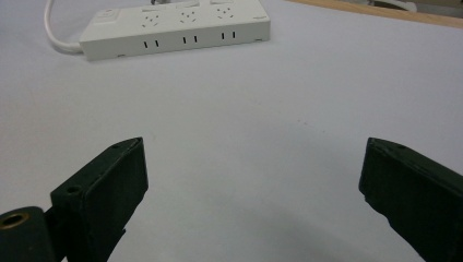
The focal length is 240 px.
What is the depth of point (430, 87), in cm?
20.7
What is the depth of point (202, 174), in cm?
15.8
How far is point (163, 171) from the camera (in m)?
0.161
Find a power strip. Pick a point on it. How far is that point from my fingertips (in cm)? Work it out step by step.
Where the fingertips would meet: pixel (249, 144), depth ≈ 11.2 cm
Power strip: pixel (176, 28), depth ≈ 26.0 cm
Ahead = object depth - fingertip depth = 26.0 - 11.2 = 14.8 cm
Right of the fingertips ≈ -6.9 cm
Down from the fingertips ≈ -11.9 cm
Total distance = √(ahead² + right² + down²) = √(14.8² + (-6.9)² + (-11.9)²) = 20.2 cm
